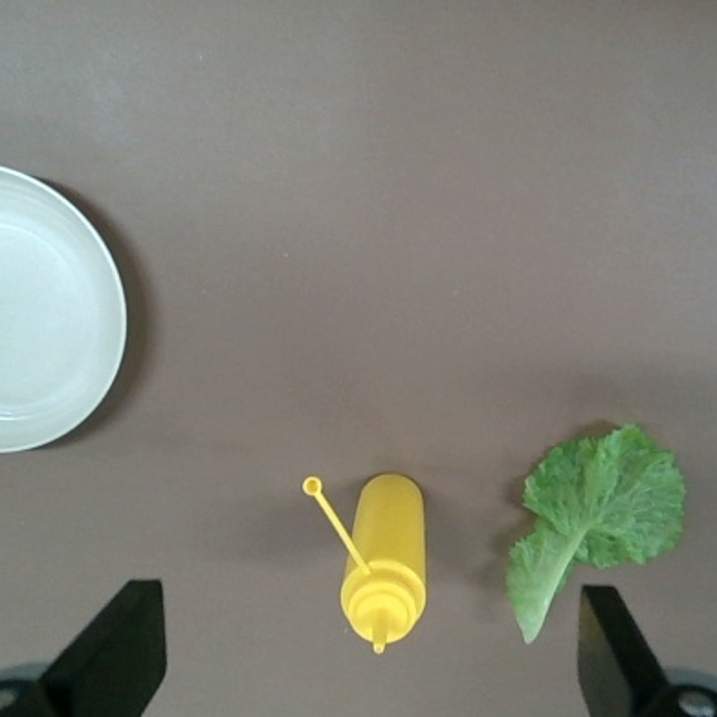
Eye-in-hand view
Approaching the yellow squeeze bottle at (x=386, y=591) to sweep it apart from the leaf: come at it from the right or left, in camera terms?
right
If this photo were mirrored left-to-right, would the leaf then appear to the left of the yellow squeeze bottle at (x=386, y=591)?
yes
